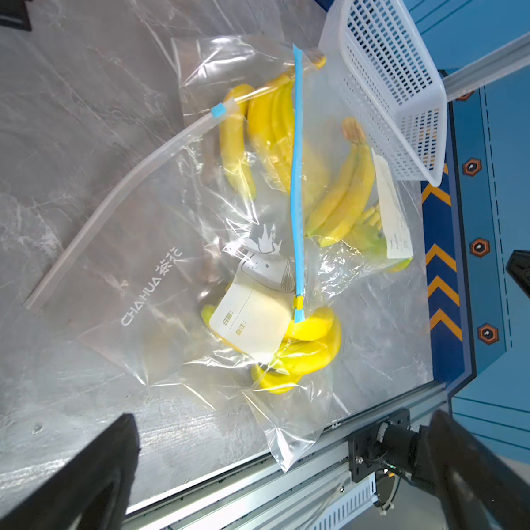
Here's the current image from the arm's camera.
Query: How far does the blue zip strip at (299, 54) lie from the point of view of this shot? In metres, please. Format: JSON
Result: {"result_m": 0.299}
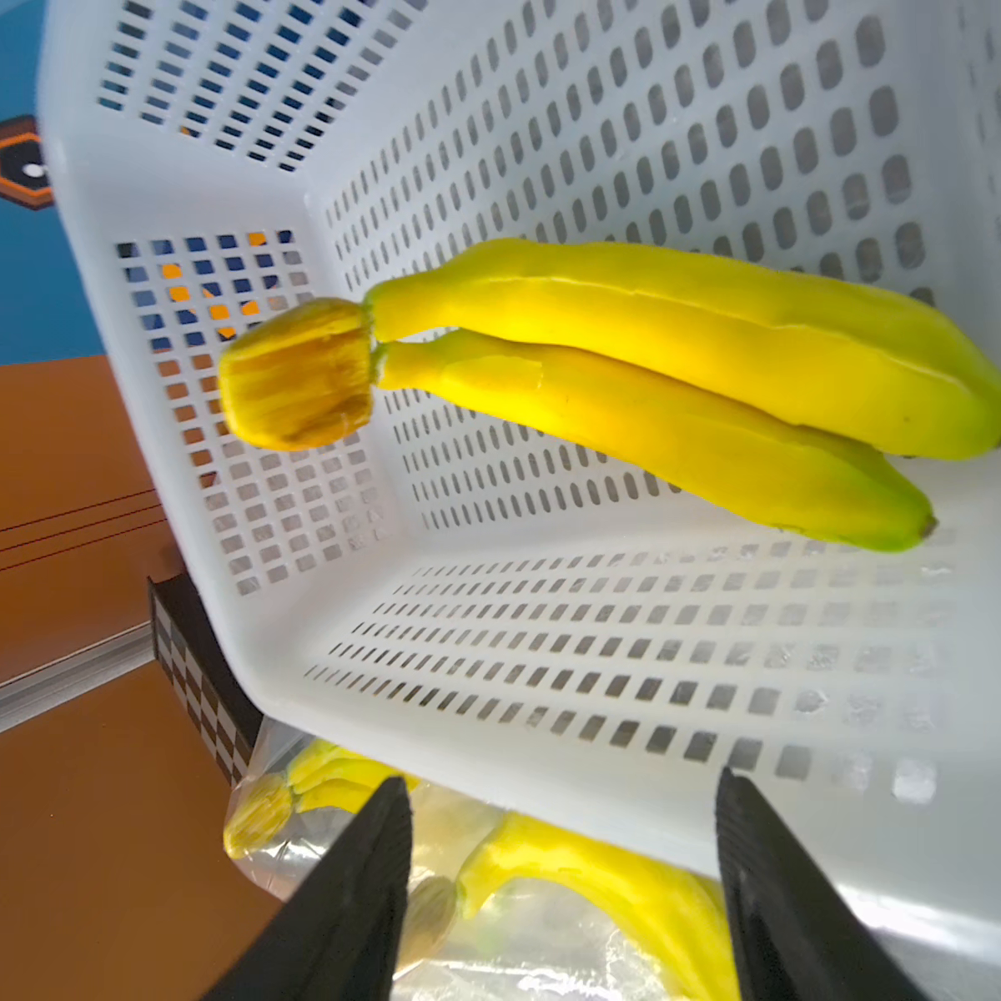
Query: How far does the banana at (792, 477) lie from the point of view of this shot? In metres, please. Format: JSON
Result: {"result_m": 0.139}
